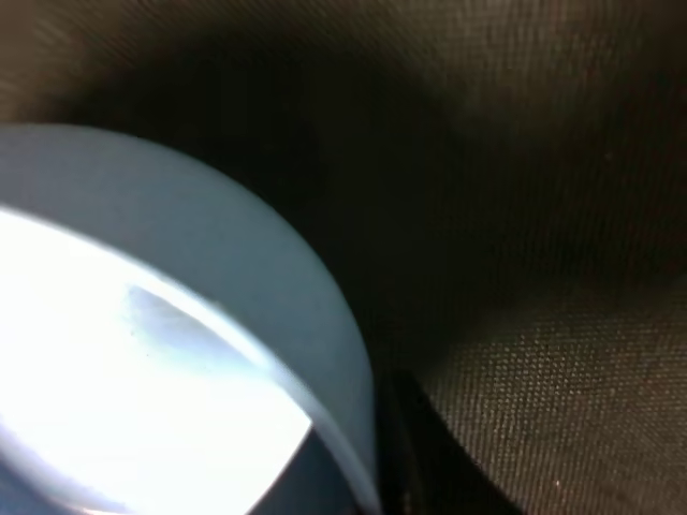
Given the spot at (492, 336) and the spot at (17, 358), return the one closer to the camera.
The spot at (17, 358), I think.

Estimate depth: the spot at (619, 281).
About 15.7 cm.

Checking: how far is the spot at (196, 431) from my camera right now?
It's roughly 14.9 cm from the lens.

